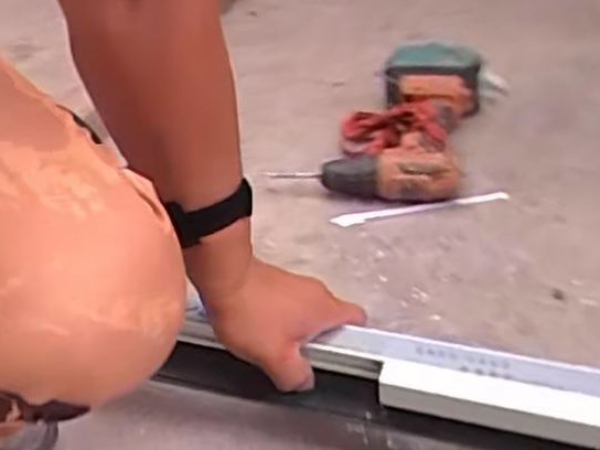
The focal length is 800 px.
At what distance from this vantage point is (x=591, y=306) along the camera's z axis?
821 mm

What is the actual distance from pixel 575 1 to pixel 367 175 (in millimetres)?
732

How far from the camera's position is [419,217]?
0.90 m

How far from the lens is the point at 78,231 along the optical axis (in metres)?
0.34

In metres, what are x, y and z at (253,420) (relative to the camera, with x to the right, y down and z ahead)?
(-0.040, 0.167, 0.682)

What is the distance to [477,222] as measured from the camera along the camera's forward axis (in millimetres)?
903

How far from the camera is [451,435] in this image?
54.8cm

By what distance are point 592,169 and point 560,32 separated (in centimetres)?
38.2

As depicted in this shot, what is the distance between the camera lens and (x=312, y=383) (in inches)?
24.21

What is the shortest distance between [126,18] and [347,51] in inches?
31.52

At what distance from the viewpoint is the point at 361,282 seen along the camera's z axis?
82.4 centimetres

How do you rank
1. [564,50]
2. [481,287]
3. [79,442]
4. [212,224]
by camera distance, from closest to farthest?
[212,224] → [79,442] → [481,287] → [564,50]

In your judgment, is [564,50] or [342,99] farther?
[564,50]

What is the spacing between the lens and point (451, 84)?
992mm

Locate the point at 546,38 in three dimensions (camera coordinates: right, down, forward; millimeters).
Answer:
(400, -303, 1290)

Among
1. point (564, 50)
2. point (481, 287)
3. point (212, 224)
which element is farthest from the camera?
point (564, 50)

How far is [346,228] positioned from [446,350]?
1.038 feet

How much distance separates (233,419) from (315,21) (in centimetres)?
82.1

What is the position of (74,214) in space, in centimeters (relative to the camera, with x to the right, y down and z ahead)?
(-9.6, -0.4, 34.0)

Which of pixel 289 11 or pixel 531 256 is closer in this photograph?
pixel 531 256

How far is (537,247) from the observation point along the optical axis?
89.5 cm

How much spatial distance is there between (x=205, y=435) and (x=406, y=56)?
573 millimetres

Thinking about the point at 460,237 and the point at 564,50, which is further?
the point at 564,50
